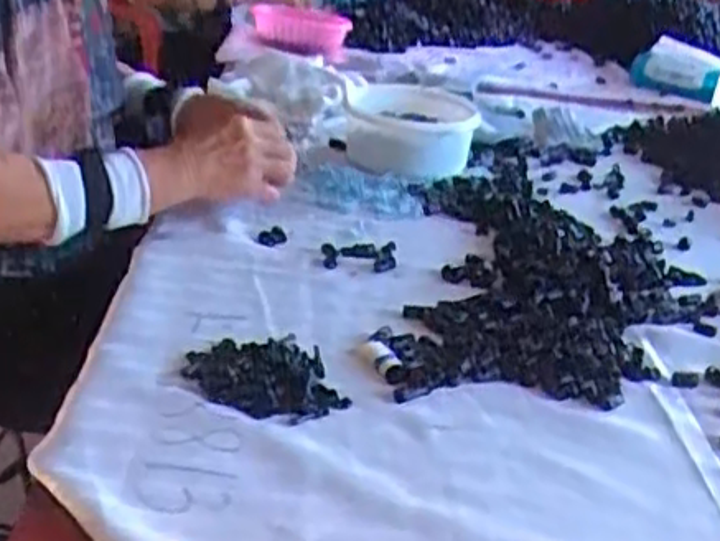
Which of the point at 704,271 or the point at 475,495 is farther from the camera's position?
the point at 704,271

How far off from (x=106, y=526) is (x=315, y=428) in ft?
0.518

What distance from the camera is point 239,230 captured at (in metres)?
0.916

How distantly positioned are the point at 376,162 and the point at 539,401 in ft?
1.583

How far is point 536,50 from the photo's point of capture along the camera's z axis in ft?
5.742

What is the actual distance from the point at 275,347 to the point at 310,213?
315 mm

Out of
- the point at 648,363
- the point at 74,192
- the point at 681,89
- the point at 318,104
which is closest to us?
the point at 648,363

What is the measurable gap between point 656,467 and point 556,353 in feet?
0.431

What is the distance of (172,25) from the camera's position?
1.785m

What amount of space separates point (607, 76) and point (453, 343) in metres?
1.122

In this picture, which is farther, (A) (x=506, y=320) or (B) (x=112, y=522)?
(A) (x=506, y=320)

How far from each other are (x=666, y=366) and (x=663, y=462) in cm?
13.0

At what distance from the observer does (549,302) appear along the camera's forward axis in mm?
785

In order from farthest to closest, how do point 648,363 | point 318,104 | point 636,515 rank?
point 318,104 > point 648,363 > point 636,515

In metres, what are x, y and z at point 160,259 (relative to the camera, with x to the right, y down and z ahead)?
(-0.182, -0.010, 0.847)

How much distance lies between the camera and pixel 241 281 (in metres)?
0.818

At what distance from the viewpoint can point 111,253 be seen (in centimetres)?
87.1

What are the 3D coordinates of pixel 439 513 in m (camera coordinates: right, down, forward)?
(0.049, 0.149, 0.562)

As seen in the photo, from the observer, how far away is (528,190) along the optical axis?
1.077 meters

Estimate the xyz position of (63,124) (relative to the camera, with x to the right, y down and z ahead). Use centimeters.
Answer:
(-27.5, -13.6, 86.5)

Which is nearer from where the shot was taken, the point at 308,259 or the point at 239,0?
the point at 308,259

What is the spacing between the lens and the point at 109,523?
0.530m

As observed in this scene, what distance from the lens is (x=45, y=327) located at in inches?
33.56
